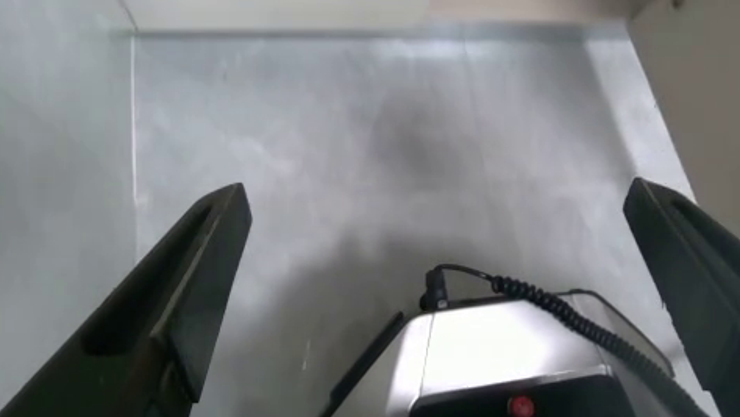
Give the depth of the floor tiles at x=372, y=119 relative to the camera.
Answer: 0.878 m
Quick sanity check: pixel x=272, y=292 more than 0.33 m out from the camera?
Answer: yes
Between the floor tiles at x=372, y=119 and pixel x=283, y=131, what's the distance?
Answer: 0.151 m
